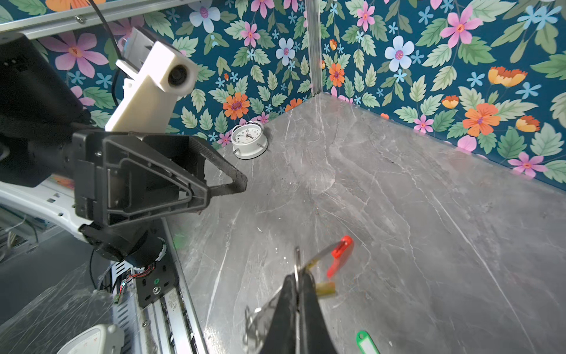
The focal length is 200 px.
The spot at pixel (x=505, y=160) is it farther from camera than the spot at pixel (x=140, y=112)?
Yes
More than 300 millimeters between the camera and the spot at pixel (x=289, y=243)?
Yes
Depth ordering question: the spot at pixel (x=302, y=52) in front of the spot at pixel (x=475, y=190) relative to the camera?
No
Report the point-to-point distance between the spot at pixel (x=505, y=160) and the spot at pixel (x=289, y=243). Answer in mm.
571 millimeters
depth from camera for the spot at pixel (x=528, y=191)
Answer in mm.
432 millimeters
I'd like the distance from the camera to the spot at pixel (x=135, y=36). Answer in mm.
157 millimeters
I'm wondering how far the spot at pixel (x=528, y=191) is from the spot at pixel (x=475, y=190). Answer in mm.
102 millimeters
Report the point-to-point distance between the spot at pixel (x=140, y=112) and the spot at pixel (x=135, y=36). Answer in mm.
55 millimeters
